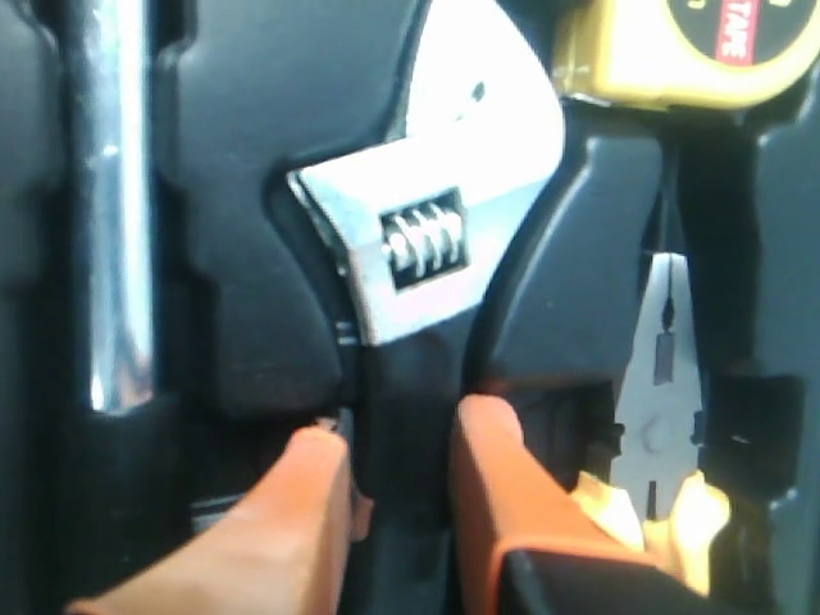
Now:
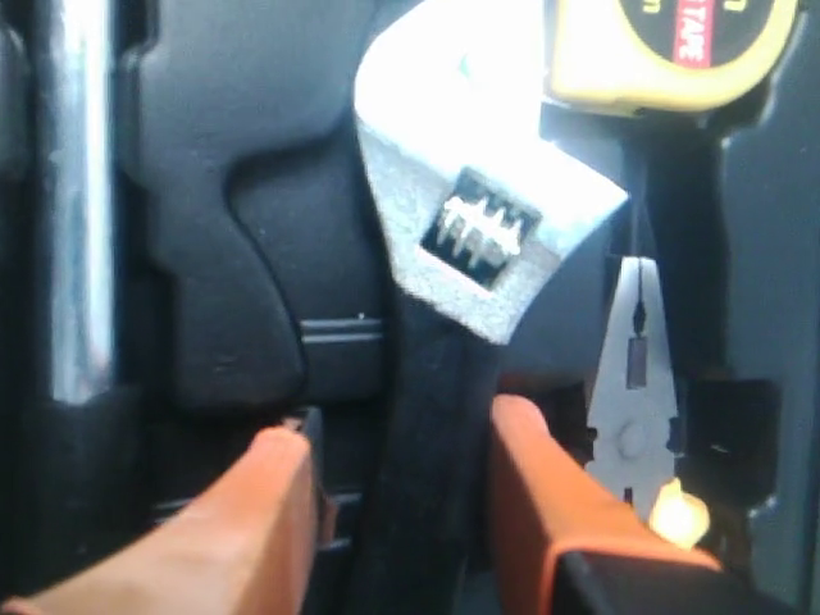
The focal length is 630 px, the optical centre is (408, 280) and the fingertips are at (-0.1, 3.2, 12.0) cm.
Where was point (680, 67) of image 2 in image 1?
[722, 64]
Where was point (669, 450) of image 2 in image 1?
[693, 443]
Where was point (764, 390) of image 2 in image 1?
[788, 385]
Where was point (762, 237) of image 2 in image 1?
[797, 235]
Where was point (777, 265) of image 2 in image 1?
[809, 263]
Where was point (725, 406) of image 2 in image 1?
[749, 400]
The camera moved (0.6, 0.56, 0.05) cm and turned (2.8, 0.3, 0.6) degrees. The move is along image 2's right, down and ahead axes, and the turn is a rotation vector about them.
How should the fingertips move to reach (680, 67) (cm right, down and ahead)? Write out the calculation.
In image 1: (722, 64)
Lens distortion: small
With the camera's turn undone = (722, 64) rotated by (-2.8, -0.3, -0.6) degrees = (711, 95)
Parallax in x = 711 - 680 = 31 px
Pixels from centre = 711 - 408 = 303 px
Depth = (focal length · move right - pixels from centre · move ahead) / parallax = (630 · 0.6 - 303 · 0.05) / 31 = (378 - 15.15) / 31 = 362.85 / 31 = 11.7 cm
Right of the camera = (x - centre x) · depth / focal length = (680 - 408) · 11.7 / 630 = 5.1 cm
Down from the camera = (y - centre y) · depth / focal length = (67 - 280) · 11.7 / 630 = -4.0 cm
From the fingertips = (right, down, depth) - fingertips = (5.1, -4.0, 11.7) - (-0.1, 3.2, 12.0) = (5.2, -7.2, -0.3) cm
Between the fingers? no
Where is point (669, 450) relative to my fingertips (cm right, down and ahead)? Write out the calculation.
In image 1: (693, 443)
Lens distortion: small
With the camera's turn undone = (693, 443) rotated by (-2.8, -0.3, -0.6) degrees = (695, 473)
Parallax in x = 695 - 669 = 26 px
Pixels from centre = 695 - 408 = 287 px
Depth = (focal length · move right - pixels from centre · move ahead) / parallax = (630 · 0.6 - 287 · 0.05) / 26 = (378 - 14.35) / 26 = 363.65 / 26 = 14.0 cm
Right of the camera = (x - centre x) · depth / focal length = (669 - 408) · 14.0 / 630 = 5.8 cm
Down from the camera = (y - centre y) · depth / focal length = (450 - 280) · 14.0 / 630 = 3.8 cm
From the fingertips = (right, down, depth) - fingertips = (5.8, 3.8, 14.0) - (-0.1, 3.2, 12.0) = (5.9, 0.6, 2.0) cm
Between the fingers? no
